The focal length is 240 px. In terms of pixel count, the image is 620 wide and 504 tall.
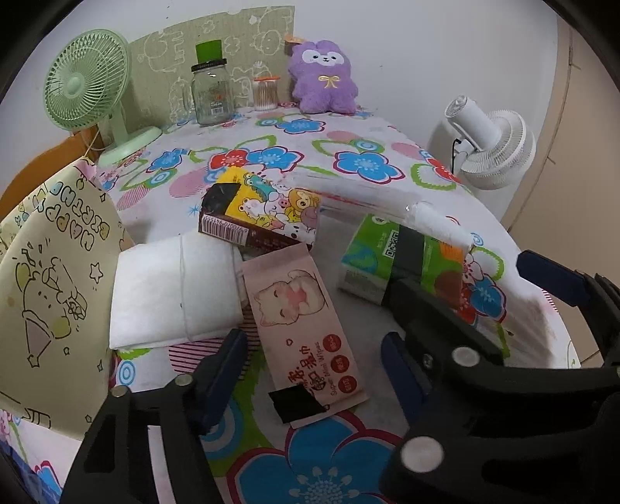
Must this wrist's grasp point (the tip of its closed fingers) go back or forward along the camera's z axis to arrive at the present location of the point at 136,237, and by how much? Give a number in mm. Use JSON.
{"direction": "forward", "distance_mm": 45}

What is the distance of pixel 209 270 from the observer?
0.13 m

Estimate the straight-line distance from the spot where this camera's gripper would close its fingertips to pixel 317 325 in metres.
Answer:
0.02

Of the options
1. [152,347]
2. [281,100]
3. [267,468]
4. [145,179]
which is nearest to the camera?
[267,468]

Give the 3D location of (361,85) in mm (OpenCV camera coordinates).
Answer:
(129, -488, 479)

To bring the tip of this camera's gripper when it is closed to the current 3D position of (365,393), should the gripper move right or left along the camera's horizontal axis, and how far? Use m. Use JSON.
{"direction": "right", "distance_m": 0.026}

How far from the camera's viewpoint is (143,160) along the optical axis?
0.30 metres

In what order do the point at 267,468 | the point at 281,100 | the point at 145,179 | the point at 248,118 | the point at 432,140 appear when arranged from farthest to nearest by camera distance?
the point at 432,140, the point at 281,100, the point at 248,118, the point at 145,179, the point at 267,468

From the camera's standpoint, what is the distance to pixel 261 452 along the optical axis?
86 millimetres

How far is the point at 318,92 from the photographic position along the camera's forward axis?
37.0 centimetres

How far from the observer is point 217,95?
337 mm

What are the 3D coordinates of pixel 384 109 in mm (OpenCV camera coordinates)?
(203, -458, 540)

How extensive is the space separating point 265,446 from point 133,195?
11.79 inches

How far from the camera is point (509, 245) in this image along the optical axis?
0.18 meters

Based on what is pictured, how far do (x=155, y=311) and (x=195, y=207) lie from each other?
0.12 metres

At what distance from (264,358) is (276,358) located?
0.045 feet

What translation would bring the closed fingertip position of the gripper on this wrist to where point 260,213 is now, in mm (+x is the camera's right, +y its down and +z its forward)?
(-31, -69, 8)

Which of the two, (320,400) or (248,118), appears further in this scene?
(248,118)

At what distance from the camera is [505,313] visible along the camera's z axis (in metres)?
0.13

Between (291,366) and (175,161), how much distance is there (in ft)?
1.05

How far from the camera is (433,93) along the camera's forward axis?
19.57 inches

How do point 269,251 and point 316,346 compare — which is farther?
point 269,251

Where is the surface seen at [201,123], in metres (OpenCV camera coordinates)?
(-0.225, -0.298, 0.377)

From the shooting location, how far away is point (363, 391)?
10.2 centimetres

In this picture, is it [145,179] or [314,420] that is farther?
[145,179]

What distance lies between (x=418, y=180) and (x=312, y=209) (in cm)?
15.6

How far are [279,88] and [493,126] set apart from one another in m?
0.57
